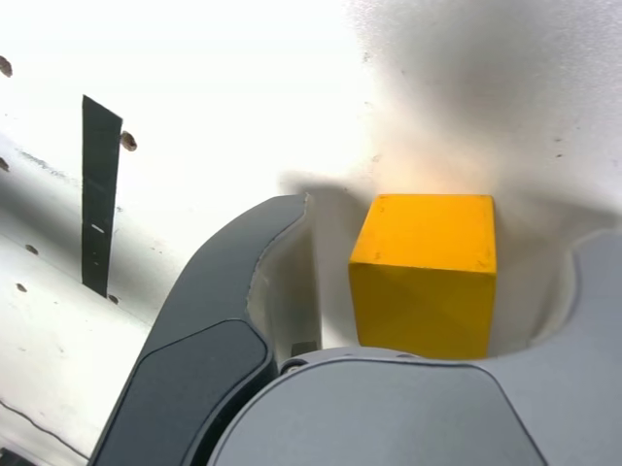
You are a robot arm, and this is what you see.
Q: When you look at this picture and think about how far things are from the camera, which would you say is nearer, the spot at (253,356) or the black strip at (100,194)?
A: the spot at (253,356)
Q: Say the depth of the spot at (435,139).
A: 12.2 cm
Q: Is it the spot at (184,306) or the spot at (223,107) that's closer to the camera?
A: the spot at (184,306)
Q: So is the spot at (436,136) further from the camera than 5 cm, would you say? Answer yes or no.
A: yes
